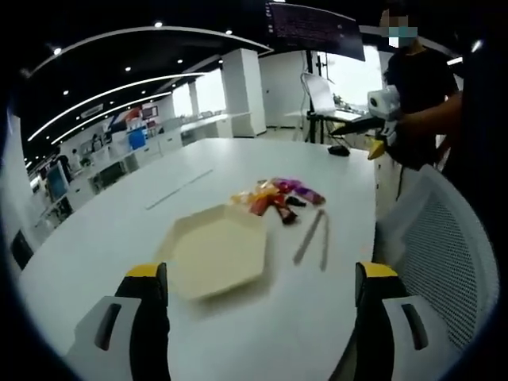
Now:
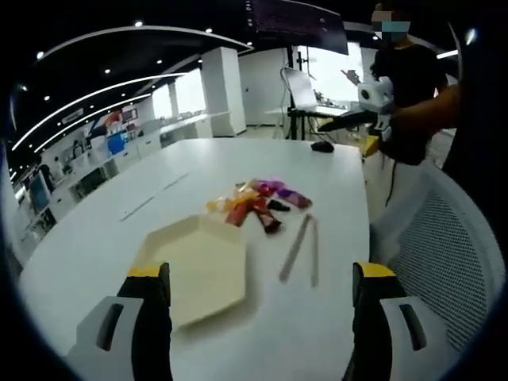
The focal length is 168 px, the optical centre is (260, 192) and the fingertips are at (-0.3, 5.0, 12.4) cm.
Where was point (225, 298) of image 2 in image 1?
[244, 273]
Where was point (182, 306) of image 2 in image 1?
[203, 281]
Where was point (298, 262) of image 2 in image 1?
[310, 249]
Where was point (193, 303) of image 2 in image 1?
[214, 279]
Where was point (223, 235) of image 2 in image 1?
[246, 223]
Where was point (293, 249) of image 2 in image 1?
[306, 238]
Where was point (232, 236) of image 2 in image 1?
[254, 224]
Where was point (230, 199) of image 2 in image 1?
[253, 194]
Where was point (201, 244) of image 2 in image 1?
[225, 230]
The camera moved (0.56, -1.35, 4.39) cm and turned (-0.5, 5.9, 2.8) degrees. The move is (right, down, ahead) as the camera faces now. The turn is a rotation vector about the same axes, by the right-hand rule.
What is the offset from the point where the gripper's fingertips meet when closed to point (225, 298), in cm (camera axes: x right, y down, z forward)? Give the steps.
In image 1: (244, 273)
Lens distortion: too large to triangulate
Depth by eye ≈ 18.3 cm
Right of the camera ≈ -4.6 cm
Down from the camera ≈ 13.7 cm
Offset = (right, down, depth) - fingertips = (-4.6, 13.7, 18.3) - (-0.3, 5.0, 12.4) = (-4.3, 8.7, 5.9) cm
Between the fingers? no
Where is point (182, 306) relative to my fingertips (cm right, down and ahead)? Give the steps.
In image 1: (203, 281)
Lens distortion: too large to triangulate
Depth by eye ≈ 17.3 cm
Right of the camera ≈ -10.6 cm
Down from the camera ≈ 15.7 cm
Offset = (right, down, depth) - fingertips = (-10.6, 15.7, 17.3) - (-0.3, 5.0, 12.4) = (-10.3, 10.7, 4.9) cm
Between the fingers? no
